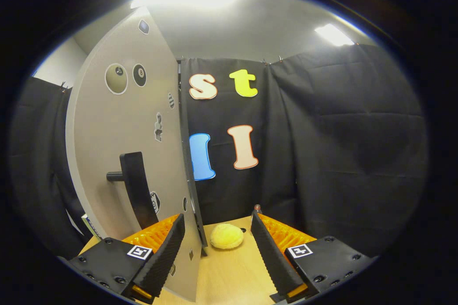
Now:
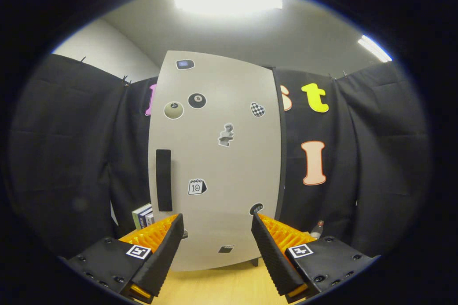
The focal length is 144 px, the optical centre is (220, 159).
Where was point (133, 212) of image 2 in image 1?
[84, 219]
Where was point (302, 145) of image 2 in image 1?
[229, 130]
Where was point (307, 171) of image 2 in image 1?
[236, 156]
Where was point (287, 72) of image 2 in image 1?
[217, 61]
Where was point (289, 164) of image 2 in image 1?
[215, 151]
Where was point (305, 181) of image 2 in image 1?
[236, 165]
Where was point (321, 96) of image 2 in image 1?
[250, 81]
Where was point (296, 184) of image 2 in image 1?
[227, 169]
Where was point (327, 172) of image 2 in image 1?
[258, 155]
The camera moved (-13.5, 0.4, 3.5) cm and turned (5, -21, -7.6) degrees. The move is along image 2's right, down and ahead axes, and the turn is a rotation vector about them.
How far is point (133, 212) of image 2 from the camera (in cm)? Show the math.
Same point in image 1: (84, 219)
Lens distortion: too large to triangulate
Estimated depth: about 53.3 cm
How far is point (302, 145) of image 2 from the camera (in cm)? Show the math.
Same point in image 1: (229, 130)
Lens distortion: too large to triangulate
Estimated depth: about 87.3 cm
